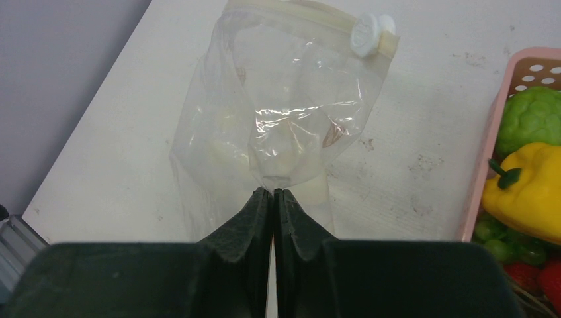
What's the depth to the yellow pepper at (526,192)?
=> 20.0 cm
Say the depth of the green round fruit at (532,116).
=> 24.0 cm
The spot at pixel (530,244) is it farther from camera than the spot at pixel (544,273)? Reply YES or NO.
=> YES
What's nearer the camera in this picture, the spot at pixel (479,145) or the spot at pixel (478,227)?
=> the spot at pixel (478,227)
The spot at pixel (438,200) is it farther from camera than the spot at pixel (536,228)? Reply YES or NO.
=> YES
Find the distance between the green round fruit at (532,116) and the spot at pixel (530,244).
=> 10.9 cm
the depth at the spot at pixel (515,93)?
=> 27.7 cm
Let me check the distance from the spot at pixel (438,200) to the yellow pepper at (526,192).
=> 11.1 cm
